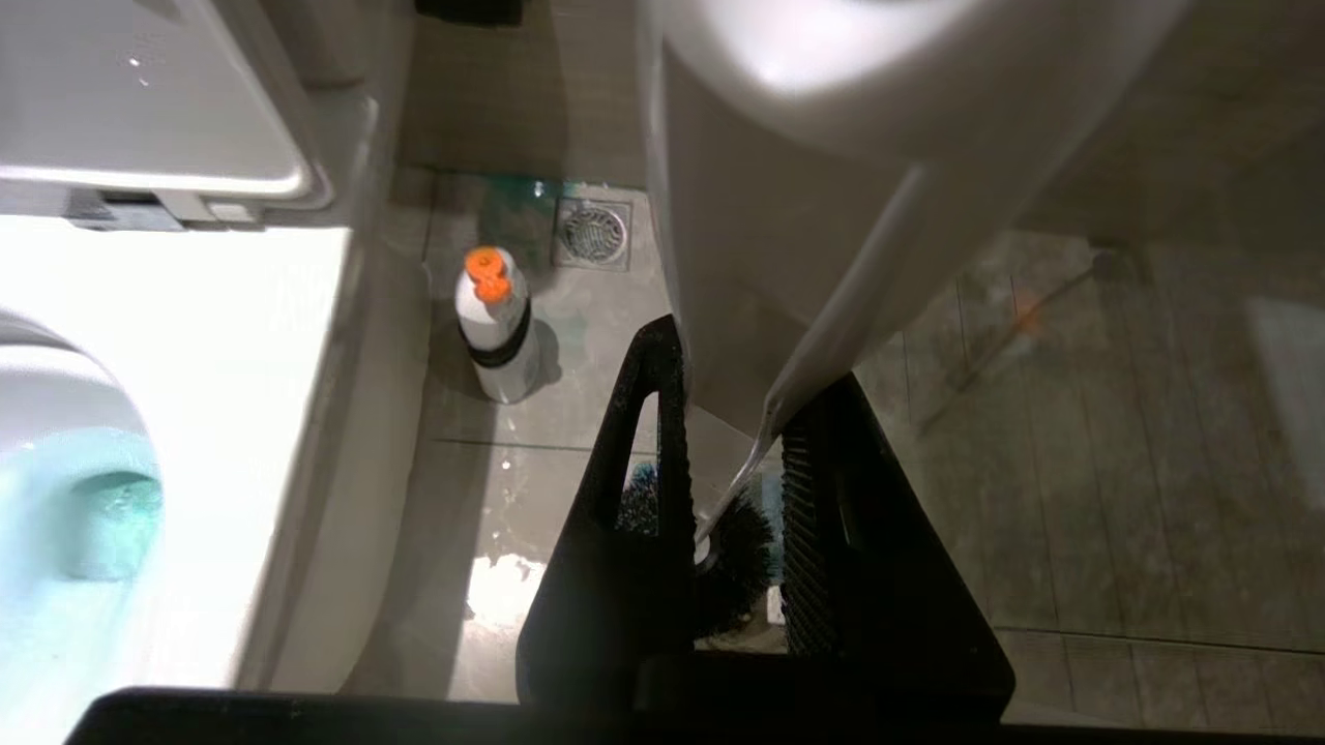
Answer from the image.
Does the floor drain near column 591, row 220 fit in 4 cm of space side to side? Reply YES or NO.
NO
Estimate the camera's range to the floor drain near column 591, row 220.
In this image, the depth of the floor drain near column 591, row 220 is roughly 87.9 cm.
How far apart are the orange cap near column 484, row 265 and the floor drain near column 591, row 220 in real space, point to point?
The distance from the orange cap near column 484, row 265 to the floor drain near column 591, row 220 is 34.6 cm.
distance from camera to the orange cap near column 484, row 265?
From the lens, the orange cap near column 484, row 265 is about 55.5 cm away.
